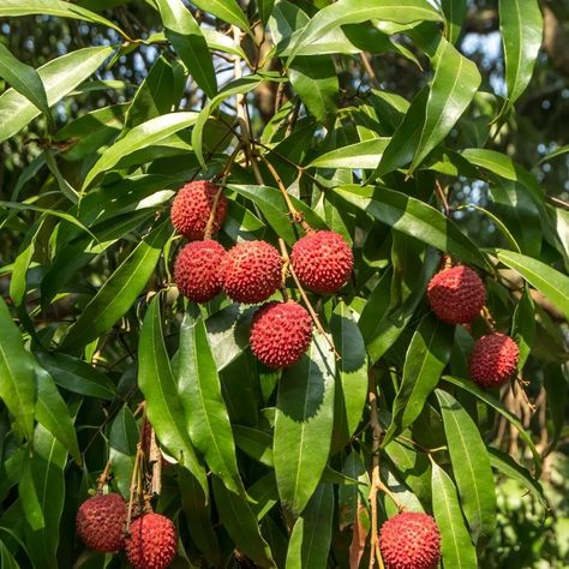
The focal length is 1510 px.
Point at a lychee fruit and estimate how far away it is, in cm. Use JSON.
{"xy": [280, 334], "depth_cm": 70.5}
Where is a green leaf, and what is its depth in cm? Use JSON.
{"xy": [165, 393], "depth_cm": 74.0}
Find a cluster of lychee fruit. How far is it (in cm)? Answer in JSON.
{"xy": [255, 271], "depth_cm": 70.2}
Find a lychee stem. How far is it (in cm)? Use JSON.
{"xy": [306, 298], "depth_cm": 73.1}
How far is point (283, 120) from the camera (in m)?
0.94
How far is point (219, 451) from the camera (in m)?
0.72
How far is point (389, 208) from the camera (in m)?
0.77
